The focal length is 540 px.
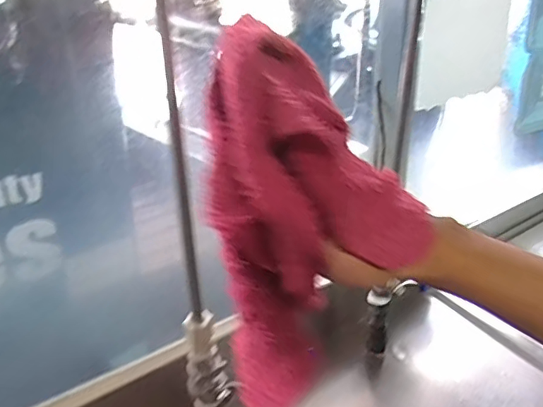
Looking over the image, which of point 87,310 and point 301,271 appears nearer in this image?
point 301,271

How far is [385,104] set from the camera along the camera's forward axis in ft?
2.500

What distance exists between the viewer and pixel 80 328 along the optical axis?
48.24 inches

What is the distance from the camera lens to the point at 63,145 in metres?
1.094

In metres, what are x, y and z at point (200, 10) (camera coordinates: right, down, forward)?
(-0.215, -0.601, 1.693)

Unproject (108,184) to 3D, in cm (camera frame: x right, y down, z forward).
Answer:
(-33.3, -4.1, 117.1)

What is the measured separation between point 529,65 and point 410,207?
2.263 feet

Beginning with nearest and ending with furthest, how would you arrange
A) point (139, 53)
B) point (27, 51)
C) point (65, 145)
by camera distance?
point (27, 51) < point (65, 145) < point (139, 53)

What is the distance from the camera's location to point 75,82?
1039 mm

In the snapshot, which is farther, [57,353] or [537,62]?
[57,353]

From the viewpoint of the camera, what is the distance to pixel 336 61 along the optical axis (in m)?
2.347

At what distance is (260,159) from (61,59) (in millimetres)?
866

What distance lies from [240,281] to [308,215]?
0.047 m

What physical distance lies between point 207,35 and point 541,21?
45.99 inches

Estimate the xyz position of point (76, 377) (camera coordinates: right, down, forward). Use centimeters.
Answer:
(-40.7, 36.9, 122.5)

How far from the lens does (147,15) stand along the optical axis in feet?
7.921

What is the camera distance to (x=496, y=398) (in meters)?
0.662

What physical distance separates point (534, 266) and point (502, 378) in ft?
1.410

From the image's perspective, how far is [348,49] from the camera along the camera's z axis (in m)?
2.546

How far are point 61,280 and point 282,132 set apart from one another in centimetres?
104.7

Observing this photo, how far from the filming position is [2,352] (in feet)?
3.730

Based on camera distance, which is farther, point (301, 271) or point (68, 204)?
point (68, 204)

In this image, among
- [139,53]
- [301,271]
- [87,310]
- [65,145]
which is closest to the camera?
[301,271]
